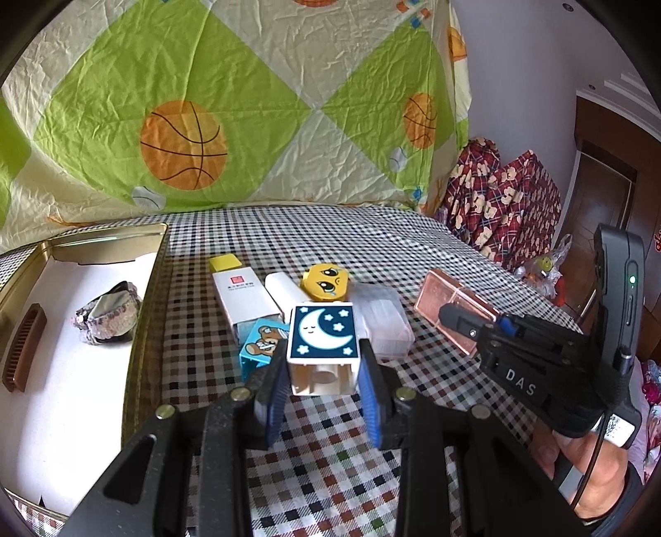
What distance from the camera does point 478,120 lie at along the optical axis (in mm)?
606

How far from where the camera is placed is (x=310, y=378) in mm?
111

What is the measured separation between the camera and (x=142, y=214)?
1.186 feet

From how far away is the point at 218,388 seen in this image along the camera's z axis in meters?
0.149

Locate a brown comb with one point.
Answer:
[23,351]

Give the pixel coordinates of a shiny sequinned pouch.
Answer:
(105,318)

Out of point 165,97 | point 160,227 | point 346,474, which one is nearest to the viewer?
point 346,474

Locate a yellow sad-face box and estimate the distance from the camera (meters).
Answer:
(325, 282), 0.228 meters

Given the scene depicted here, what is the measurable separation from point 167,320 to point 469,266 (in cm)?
46.6

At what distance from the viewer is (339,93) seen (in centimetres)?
39.5

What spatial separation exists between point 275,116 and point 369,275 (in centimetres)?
32.1

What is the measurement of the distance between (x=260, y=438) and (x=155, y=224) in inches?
10.12

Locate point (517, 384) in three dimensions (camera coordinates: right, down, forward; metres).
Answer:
(0.098, 0.052, 0.091)

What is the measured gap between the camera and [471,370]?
7.61 inches

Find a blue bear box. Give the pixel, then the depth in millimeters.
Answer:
(260,345), 150 millimeters

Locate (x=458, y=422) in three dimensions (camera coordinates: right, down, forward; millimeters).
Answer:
(44, 45, 64)

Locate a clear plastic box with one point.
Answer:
(382, 316)

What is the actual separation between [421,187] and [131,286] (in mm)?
676

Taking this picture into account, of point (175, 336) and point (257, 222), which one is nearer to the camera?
point (175, 336)

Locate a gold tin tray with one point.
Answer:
(143, 298)

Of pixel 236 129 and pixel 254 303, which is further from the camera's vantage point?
pixel 236 129

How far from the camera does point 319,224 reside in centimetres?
43.9

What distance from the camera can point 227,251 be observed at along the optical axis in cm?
31.1
